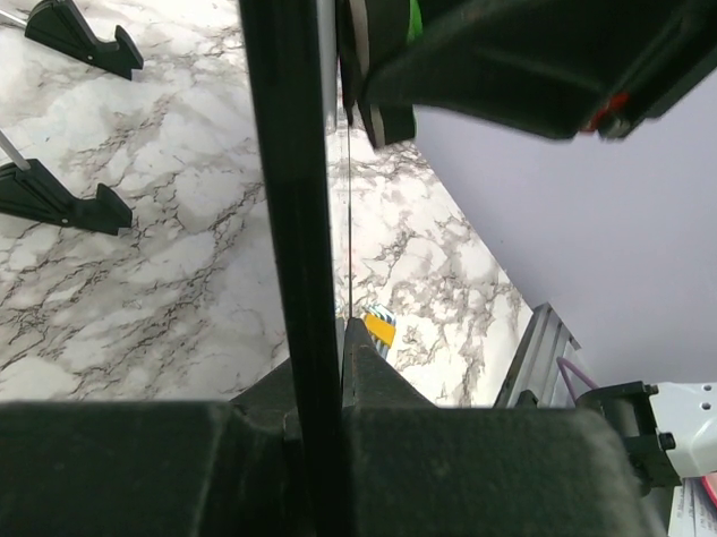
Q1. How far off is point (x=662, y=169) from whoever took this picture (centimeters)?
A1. 54.4 centimeters

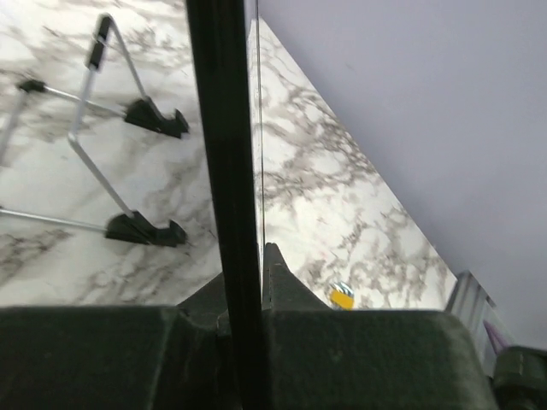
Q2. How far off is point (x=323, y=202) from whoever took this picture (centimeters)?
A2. 53.2 centimeters

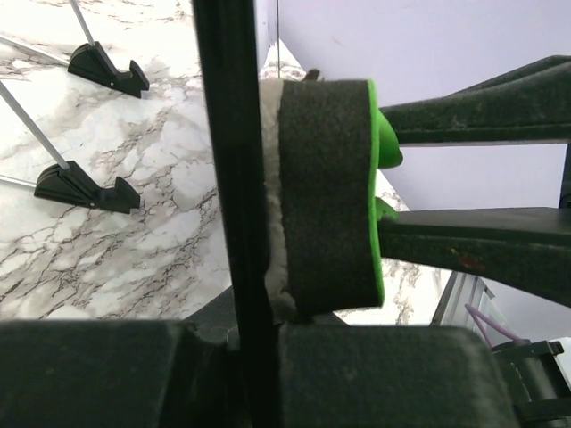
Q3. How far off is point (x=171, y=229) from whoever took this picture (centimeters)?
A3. 32.6 centimeters

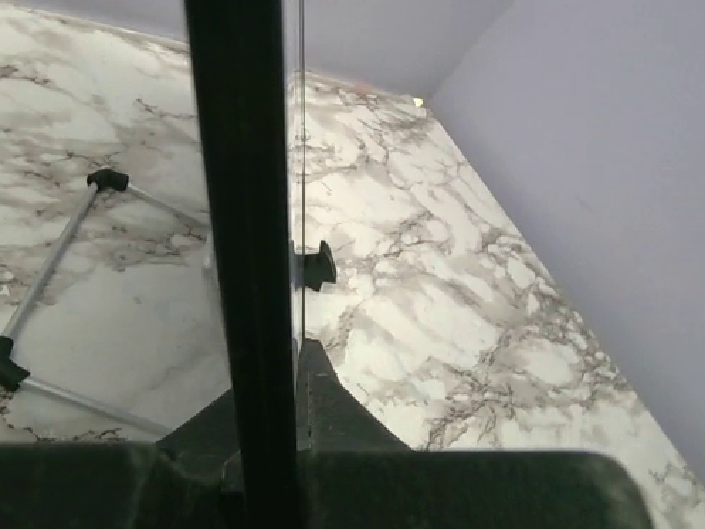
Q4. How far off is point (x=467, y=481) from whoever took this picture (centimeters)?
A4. 3.3 centimeters

